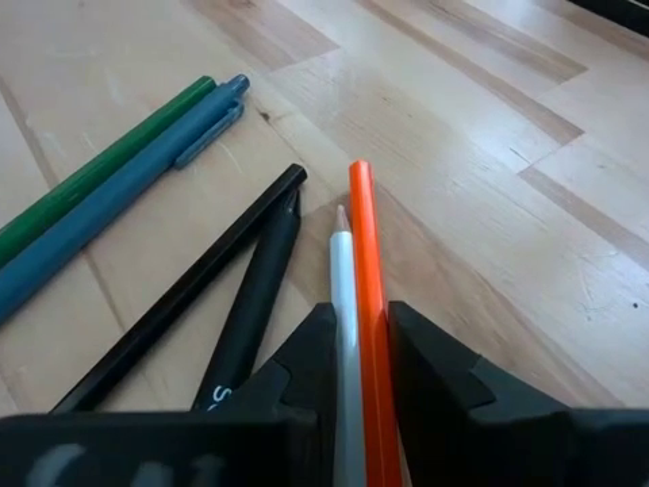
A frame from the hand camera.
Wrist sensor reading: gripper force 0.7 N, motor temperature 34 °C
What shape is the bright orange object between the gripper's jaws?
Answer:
Long, thin and straight
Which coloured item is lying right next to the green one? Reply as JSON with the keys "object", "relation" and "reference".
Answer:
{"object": "blue item", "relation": "next to", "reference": "green item"}
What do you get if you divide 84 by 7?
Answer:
Dividing 84 by 7 gives 12.
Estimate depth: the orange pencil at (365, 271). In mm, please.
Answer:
102 millimeters
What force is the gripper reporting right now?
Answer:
The gripper is reporting a force of 0.7 N.
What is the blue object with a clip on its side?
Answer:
A pen
